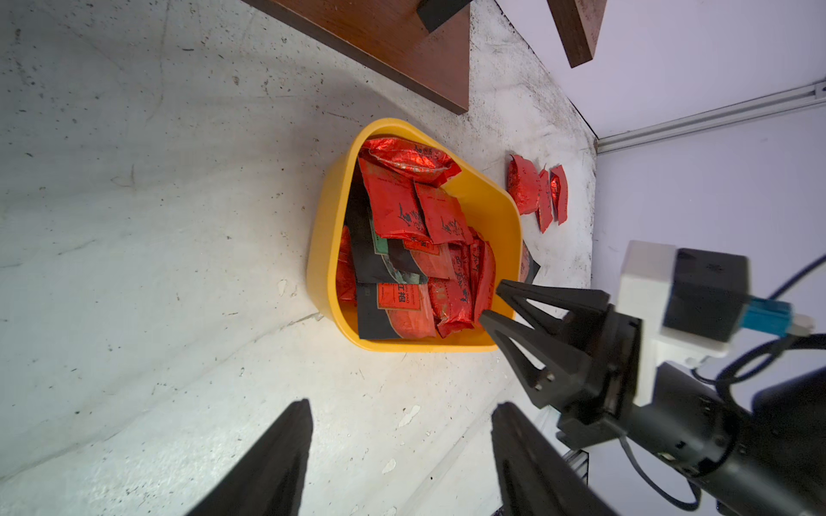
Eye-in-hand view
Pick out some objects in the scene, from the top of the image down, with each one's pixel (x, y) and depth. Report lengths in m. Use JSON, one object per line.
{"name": "brown wooden board", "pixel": [389, 38], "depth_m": 0.277}
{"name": "red foil packet", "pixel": [419, 162], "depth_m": 0.236}
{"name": "red foil packet", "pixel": [523, 185], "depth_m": 0.441}
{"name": "red foil packet", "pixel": [561, 205], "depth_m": 0.572}
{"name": "yellow plastic bin", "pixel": [486, 207], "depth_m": 0.351}
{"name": "red foil packet", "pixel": [396, 213], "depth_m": 0.214}
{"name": "red foil packet", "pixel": [544, 213], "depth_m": 0.528}
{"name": "red foil packet", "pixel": [445, 220], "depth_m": 0.277}
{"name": "red foil packet", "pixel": [345, 278], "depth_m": 0.220}
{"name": "black and red packet", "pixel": [385, 311], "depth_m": 0.221}
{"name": "red foil packet", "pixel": [451, 315], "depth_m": 0.278}

